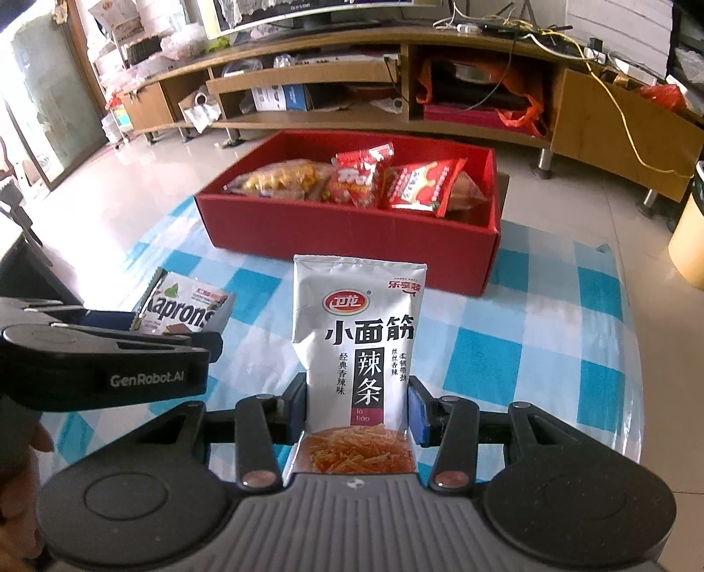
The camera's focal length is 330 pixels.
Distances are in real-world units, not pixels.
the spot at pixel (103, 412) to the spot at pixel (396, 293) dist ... 295 mm
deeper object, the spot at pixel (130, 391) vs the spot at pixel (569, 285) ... the spot at pixel (569, 285)
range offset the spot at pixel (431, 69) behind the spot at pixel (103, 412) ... 443 mm
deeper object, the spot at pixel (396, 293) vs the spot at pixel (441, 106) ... the spot at pixel (441, 106)
